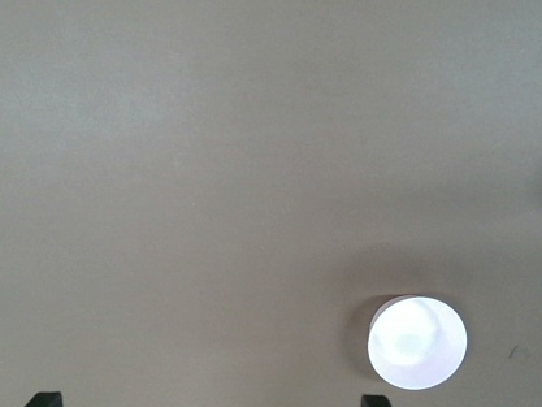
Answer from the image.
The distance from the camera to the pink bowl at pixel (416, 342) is 25 inches.
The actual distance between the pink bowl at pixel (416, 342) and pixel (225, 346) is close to 10 inches.
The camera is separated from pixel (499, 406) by 26 inches.
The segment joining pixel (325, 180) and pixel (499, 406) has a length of 15 inches.
